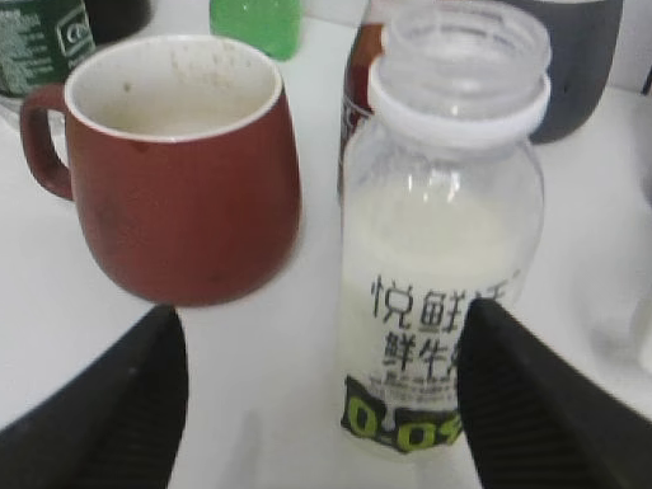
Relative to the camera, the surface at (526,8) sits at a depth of 294mm.
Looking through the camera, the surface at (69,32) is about 314mm away.
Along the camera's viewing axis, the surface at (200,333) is 241mm out.
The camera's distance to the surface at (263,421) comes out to 214mm.
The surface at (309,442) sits 208mm from the camera.
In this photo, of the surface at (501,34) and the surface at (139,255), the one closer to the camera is the surface at (501,34).
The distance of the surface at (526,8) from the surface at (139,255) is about 211mm.
